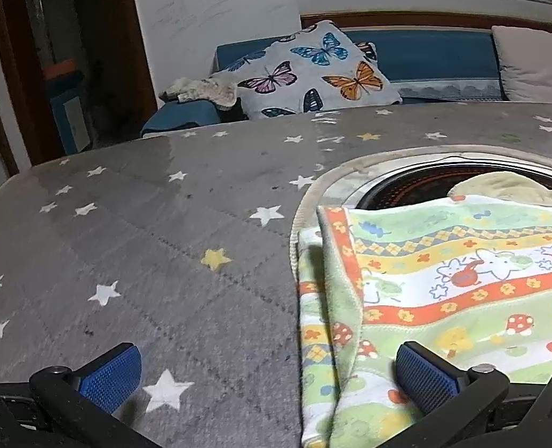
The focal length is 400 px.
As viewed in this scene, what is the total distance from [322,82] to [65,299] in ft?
4.504

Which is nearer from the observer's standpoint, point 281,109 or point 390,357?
point 390,357

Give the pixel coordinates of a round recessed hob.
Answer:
(472, 170)

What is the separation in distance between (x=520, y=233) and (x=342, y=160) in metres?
0.196

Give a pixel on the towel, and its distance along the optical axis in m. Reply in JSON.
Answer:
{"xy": [495, 281], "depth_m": 0.169}

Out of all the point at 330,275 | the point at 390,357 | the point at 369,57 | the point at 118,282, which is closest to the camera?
the point at 390,357

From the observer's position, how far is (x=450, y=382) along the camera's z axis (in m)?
0.103

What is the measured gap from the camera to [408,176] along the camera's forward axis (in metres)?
0.331

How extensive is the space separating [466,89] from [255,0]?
110.9 centimetres

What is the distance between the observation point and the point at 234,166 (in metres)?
0.390

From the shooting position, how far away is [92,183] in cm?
41.7

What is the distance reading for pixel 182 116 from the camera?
120.1cm

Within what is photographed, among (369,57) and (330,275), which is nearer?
(330,275)

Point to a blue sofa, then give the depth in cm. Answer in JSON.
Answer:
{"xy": [426, 63], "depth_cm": 168.8}

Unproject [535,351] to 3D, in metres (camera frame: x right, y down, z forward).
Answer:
(0.108, 0.051, 0.131)

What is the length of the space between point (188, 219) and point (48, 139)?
90.56 inches

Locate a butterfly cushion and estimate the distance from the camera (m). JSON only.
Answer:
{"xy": [309, 73], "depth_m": 1.443}

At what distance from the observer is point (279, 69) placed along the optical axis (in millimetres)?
1462

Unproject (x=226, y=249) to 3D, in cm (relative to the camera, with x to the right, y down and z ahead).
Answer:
(-3.3, 1.6, 26.0)

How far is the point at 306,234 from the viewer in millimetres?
259

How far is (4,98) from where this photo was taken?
5.905 feet

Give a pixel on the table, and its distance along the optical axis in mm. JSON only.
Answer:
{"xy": [95, 250], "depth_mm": 282}
